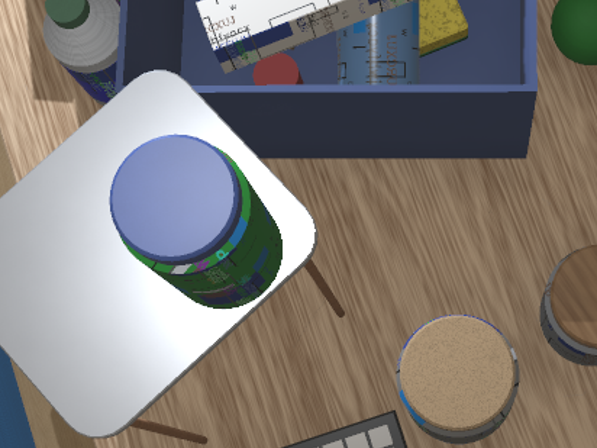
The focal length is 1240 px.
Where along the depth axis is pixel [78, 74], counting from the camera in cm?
100.7
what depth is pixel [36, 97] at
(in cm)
109.9
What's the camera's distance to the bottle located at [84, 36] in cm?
96.7
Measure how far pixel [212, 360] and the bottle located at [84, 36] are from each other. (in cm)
27.5
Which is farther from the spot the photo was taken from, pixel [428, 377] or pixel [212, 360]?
pixel [212, 360]
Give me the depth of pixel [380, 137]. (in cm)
98.5
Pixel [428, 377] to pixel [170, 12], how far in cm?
38.5
